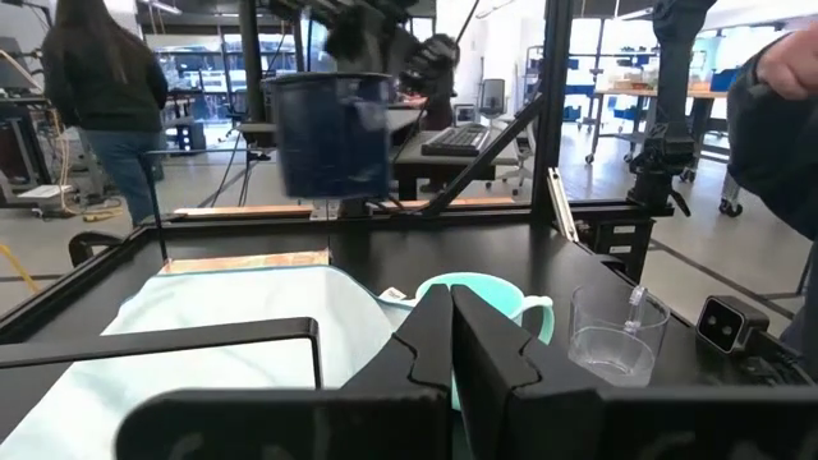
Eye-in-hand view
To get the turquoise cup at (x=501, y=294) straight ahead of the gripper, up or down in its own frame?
Down
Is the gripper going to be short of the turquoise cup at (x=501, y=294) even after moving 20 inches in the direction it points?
No
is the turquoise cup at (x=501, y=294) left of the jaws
No
